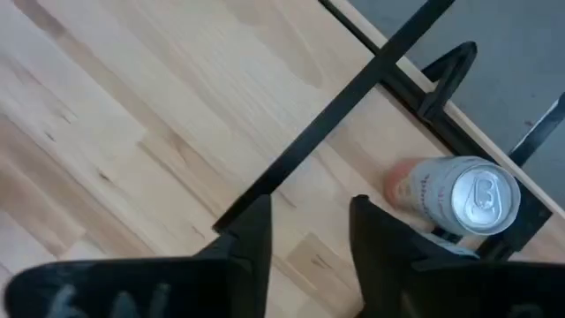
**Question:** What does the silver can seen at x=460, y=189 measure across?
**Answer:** 6.0 cm

